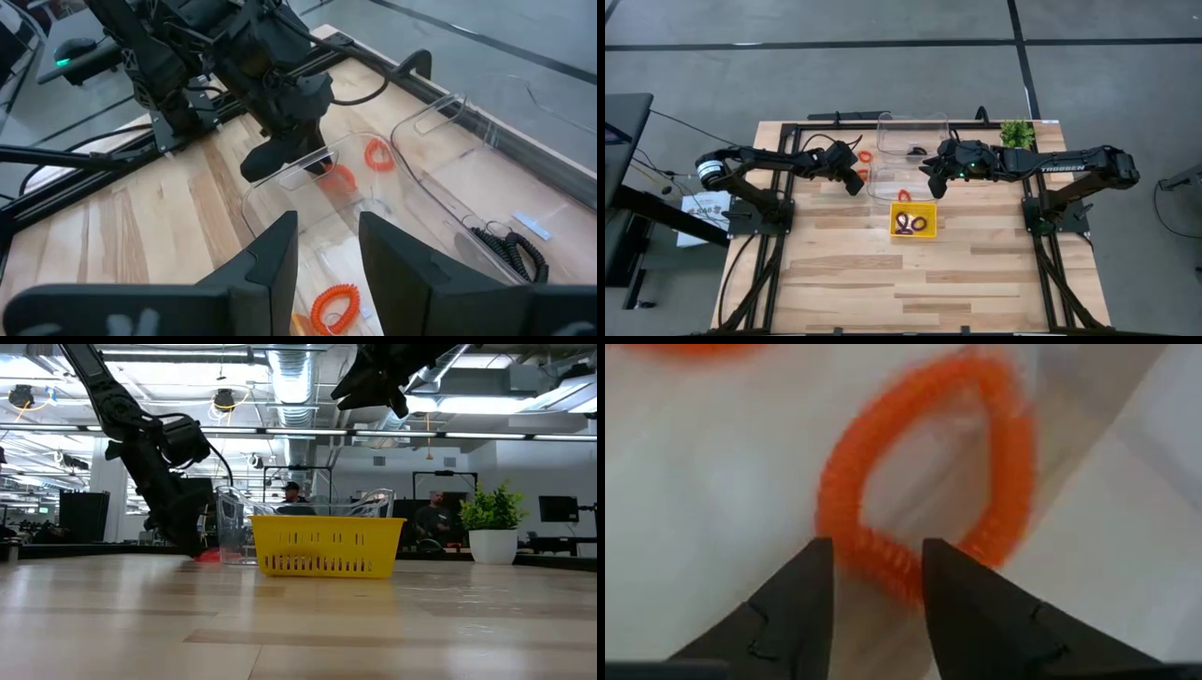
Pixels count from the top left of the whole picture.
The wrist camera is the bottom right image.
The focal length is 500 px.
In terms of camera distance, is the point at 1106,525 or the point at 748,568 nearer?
the point at 748,568

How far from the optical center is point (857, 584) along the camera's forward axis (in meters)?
0.108

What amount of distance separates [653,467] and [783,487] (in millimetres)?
28

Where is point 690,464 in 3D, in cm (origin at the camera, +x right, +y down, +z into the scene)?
(-4.6, -1.0, 10.2)

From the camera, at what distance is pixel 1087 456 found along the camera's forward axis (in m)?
0.126

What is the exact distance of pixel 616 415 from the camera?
0.325 feet

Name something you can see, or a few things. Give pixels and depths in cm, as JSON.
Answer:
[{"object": "orange-red keychain", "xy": [926, 476], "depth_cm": 11.3}]

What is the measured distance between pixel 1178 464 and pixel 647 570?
0.127 m

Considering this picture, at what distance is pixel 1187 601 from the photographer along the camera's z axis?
0.129 m

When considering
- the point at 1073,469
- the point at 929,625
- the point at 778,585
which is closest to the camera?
the point at 778,585

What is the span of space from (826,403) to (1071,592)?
0.071m

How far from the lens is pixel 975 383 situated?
0.115 meters

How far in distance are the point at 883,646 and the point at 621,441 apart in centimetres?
7.2

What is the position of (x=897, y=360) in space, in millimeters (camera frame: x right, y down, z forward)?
(-2, -35, 114)

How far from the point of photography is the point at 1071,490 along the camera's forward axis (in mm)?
124

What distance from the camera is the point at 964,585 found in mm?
85

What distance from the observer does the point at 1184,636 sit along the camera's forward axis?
0.419ft

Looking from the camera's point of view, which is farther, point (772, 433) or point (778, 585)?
point (772, 433)
